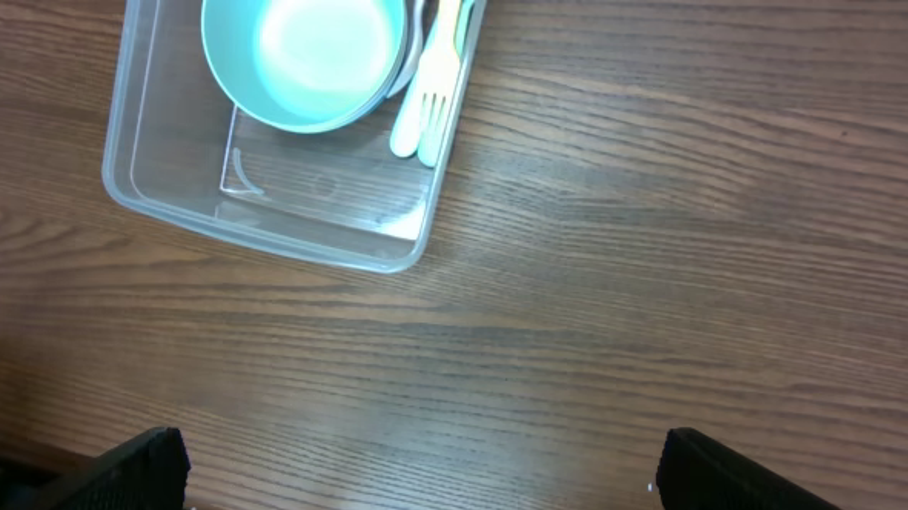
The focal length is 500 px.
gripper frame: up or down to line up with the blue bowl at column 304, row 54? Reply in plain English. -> To aim directly at the blue bowl at column 304, row 54, the end effector must shift, in its own frame, up.
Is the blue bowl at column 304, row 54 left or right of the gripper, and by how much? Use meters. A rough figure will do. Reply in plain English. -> Laterally, the blue bowl at column 304, row 54 lies away from the gripper tips by 0.08 m left.
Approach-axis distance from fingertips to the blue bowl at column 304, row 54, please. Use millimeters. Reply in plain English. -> The approach-axis offset between the TCP and the blue bowl at column 304, row 54 is 290 mm.
